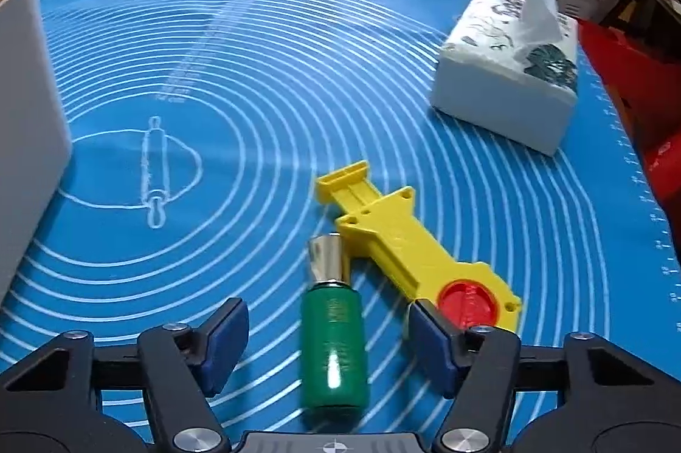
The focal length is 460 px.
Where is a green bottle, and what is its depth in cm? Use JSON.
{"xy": [331, 313], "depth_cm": 16.7}
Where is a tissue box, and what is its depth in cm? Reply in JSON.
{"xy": [514, 88], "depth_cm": 24.9}
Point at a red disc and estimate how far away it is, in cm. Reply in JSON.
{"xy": [466, 302], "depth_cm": 17.2}
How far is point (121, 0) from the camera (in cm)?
37.6
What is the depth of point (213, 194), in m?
0.227
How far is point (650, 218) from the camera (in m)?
0.243
